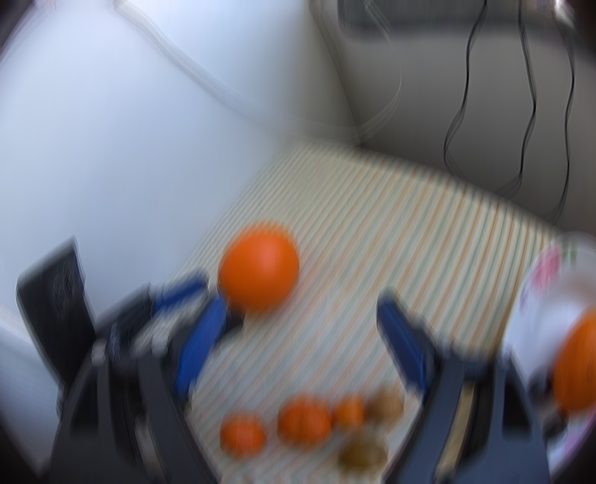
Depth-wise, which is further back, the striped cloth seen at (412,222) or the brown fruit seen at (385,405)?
The striped cloth.
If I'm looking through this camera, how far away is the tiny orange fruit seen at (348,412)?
11.7 centimetres.
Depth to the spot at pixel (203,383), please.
18.3 centimetres.
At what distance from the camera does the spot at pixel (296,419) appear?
11.9 centimetres.
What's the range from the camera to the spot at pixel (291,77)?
27.1 centimetres.
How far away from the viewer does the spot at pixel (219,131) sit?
24.4 centimetres.
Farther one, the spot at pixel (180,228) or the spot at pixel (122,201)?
The spot at pixel (180,228).
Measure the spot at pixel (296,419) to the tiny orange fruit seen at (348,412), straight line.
3.4 centimetres.
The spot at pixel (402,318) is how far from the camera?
8.3 centimetres.
